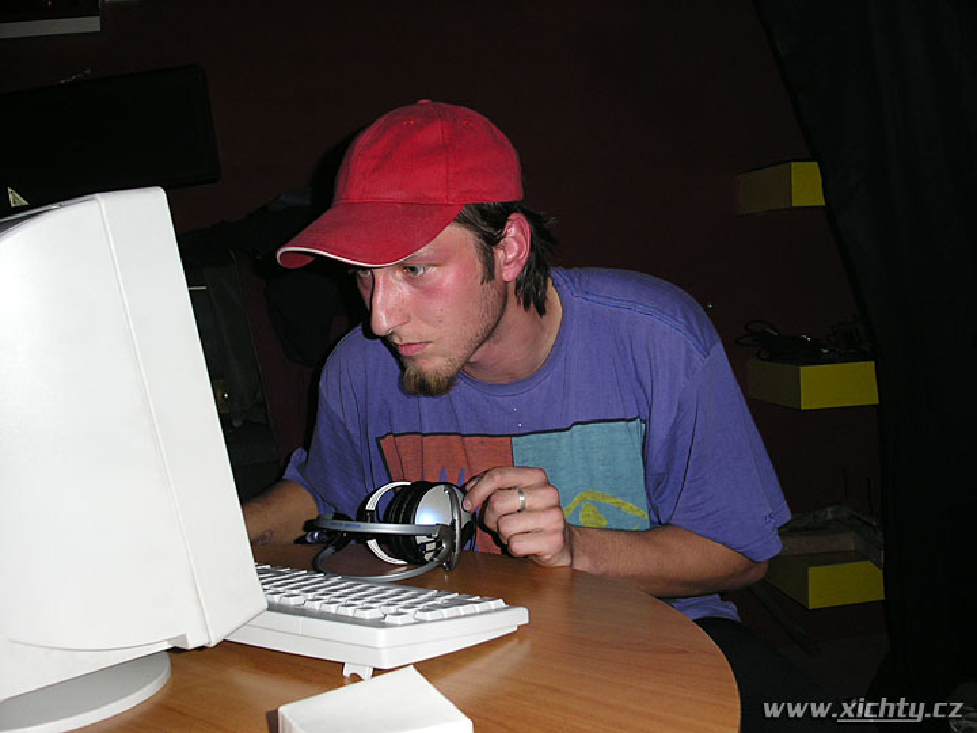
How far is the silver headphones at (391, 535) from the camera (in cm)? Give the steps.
Opposite edges: (313, 559), (475, 524)
Actual size ≈ 17.0 cm
Size in the image = sqrt((475 - 313)^2 + (559 - 524)^2) = 166 px
Focal length ≈ 1070 px
Depth = focal length * actual size / size in the image = 1070 * 17.0 / 166 = 109.6 cm
